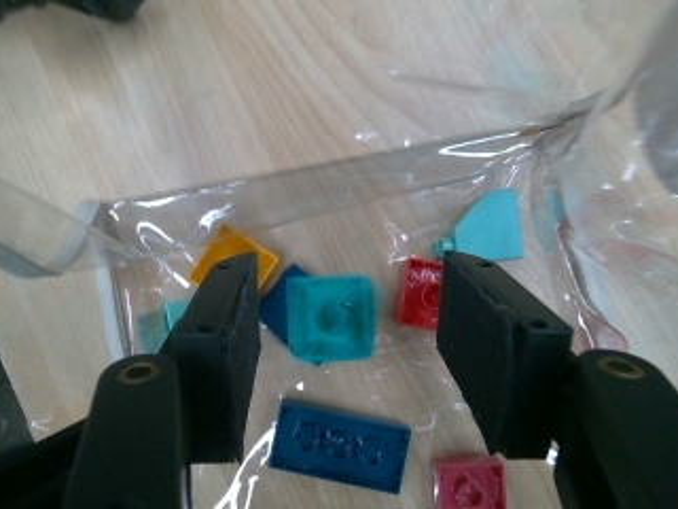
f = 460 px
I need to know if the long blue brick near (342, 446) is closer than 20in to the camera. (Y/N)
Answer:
Y
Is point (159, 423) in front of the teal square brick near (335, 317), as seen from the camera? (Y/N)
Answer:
Y
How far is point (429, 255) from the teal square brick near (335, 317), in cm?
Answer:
6.0cm
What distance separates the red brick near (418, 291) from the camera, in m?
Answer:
0.220m
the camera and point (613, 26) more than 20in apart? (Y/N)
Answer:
N
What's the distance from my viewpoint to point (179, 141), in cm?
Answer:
23.7cm
